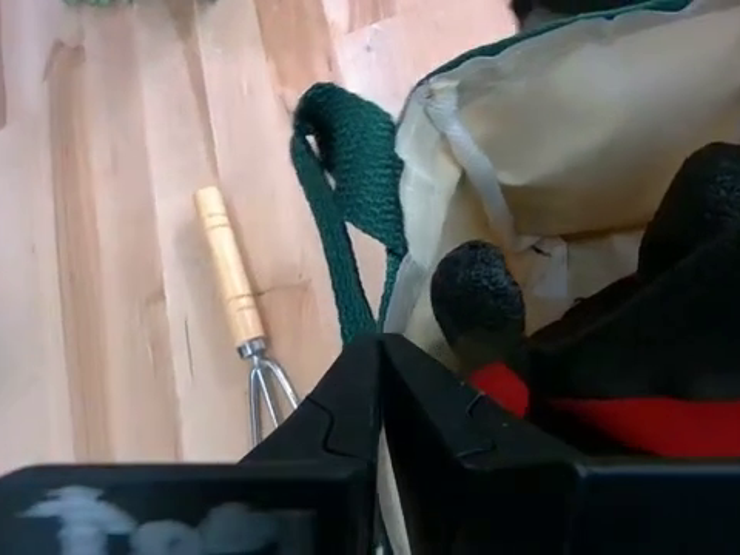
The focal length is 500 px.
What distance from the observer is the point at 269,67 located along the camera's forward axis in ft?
1.003

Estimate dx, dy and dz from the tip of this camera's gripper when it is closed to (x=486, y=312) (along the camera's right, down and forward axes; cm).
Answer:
(2.3, -1.0, 1.1)

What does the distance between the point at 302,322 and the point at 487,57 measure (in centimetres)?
17.1

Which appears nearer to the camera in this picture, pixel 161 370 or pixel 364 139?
pixel 364 139

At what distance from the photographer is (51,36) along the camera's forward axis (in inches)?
14.33

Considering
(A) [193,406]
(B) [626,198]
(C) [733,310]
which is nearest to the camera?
(C) [733,310]

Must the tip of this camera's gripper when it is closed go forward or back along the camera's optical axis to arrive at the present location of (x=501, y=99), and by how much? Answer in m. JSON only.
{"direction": "forward", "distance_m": 0.025}

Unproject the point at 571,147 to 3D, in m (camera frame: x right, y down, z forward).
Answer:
(0.055, -0.036, 0.142)

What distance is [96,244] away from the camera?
30.9 cm

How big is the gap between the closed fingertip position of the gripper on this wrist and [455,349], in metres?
0.023

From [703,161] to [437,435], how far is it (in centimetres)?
8.8

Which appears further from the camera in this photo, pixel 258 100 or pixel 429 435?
pixel 258 100

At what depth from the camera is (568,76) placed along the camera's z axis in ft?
0.436

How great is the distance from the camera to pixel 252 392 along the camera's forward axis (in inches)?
10.27

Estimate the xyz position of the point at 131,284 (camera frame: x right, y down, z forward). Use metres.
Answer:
(-0.144, 0.004, 0.296)

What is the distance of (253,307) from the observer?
0.268 m

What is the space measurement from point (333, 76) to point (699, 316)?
0.245 meters

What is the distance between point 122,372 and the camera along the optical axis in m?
0.284

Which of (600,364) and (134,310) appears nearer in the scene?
(600,364)

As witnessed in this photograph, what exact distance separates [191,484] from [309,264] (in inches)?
9.42

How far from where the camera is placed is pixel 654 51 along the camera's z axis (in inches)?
5.16

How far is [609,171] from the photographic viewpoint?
5.88 inches

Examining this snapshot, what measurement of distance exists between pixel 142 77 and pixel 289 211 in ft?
0.509

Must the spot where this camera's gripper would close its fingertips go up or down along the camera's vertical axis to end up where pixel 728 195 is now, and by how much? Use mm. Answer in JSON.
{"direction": "up", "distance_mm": 35}

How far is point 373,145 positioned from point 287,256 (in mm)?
171

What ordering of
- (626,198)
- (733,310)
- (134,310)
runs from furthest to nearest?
1. (134,310)
2. (626,198)
3. (733,310)

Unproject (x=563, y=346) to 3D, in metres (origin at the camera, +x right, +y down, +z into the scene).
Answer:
(0.043, 0.015, 0.115)
